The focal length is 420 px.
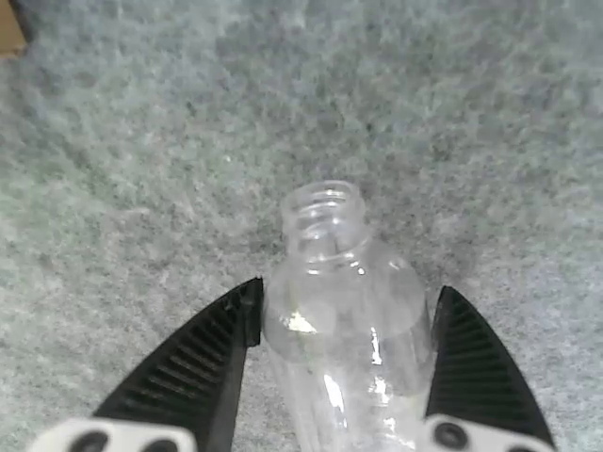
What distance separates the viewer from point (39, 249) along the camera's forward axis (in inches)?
5.16

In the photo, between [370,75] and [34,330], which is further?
[34,330]

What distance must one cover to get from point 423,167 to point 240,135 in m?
0.049

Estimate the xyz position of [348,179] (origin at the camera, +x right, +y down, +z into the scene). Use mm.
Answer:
(10, -13, 115)

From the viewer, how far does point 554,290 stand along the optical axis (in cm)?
12.7

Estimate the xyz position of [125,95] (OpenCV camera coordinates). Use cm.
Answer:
(-4.7, -3.3, 10.9)

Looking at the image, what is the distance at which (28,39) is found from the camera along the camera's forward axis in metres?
0.104

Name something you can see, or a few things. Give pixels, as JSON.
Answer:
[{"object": "clear open-necked bottle", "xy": [339, 330]}]

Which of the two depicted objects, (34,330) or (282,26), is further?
(34,330)

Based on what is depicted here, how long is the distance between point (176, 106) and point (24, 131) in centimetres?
4.3

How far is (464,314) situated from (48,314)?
0.132 metres

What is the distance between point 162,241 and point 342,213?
5.5 cm

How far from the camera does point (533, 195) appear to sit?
11.4cm

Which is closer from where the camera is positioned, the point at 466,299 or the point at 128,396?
the point at 128,396

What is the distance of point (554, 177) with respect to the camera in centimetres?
11.2

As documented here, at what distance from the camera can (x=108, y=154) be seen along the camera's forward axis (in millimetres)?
116

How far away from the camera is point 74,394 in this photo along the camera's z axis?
15.9cm

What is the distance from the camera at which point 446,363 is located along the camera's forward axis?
0.313 feet
